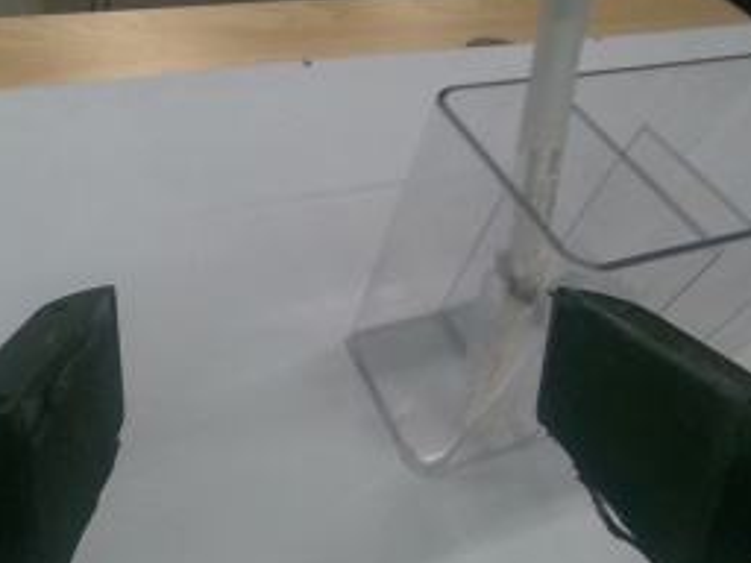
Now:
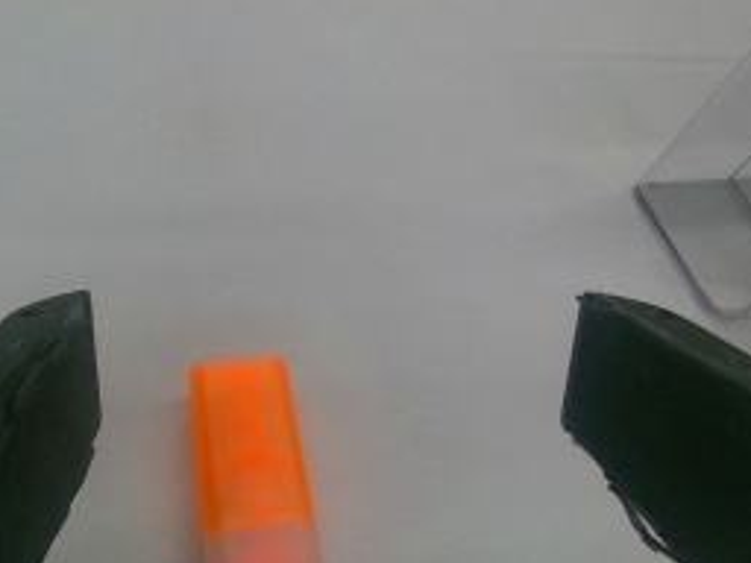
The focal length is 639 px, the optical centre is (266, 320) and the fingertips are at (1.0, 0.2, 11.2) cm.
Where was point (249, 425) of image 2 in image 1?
out of view
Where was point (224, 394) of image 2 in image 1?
out of view
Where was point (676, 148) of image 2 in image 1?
[376, 288]
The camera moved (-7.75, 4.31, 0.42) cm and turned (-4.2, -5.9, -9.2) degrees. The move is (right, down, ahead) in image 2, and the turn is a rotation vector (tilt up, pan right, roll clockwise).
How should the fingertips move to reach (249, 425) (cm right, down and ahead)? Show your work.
Match in image 1: out of view, so can't triangulate
Estimated depth ~ 14.3 cm
Right of the camera = (x - centre x) * depth / focal length = (249 - 266) * 14.3 / 639 = -0.4 cm
Down from the camera = (y - centre y) * depth / focal length = (425 - 320) * 14.3 / 639 = 2.3 cm
From the fingertips = (right, down, depth) - fingertips = (-0.4, 2.3, 14.3) - (1.0, 0.2, 11.2) = (-1.4, 2.1, 3.1) cm
Would the fingertips close on that exact spot? no
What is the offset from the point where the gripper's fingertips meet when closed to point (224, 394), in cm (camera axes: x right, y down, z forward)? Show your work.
Match in image 1: out of view, so can't triangulate
Estimated depth ~ 14.6 cm
Right of the camera = (x - centre x) * depth / focal length = (224 - 266) * 14.6 / 639 = -1.0 cm
Down from the camera = (y - centre y) * depth / focal length = (394 - 320) * 14.6 / 639 = 1.7 cm
From the fingertips = (right, down, depth) - fingertips = (-1.0, 1.7, 14.6) - (1.0, 0.2, 11.2) = (-2.0, 1.5, 3.4) cm
Would the fingertips close on that exact spot? no
